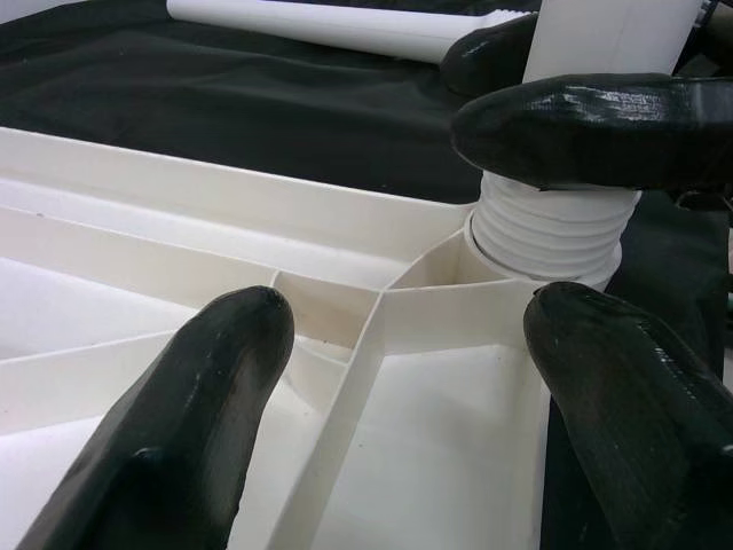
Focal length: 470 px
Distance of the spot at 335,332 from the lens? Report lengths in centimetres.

The spot at 335,332 has a depth from the camera of 17.5 centimetres.

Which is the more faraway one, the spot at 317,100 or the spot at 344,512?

When the spot at 317,100 and the spot at 344,512 are compared by camera distance, the farther is the spot at 317,100.

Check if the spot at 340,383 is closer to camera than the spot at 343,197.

Yes.

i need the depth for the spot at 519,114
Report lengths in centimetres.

From the look of it, the spot at 519,114 is 11.3 centimetres from the camera.

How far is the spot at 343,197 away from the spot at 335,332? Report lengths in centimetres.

The segment joining the spot at 343,197 and the spot at 335,332 has a length of 6.3 centimetres.

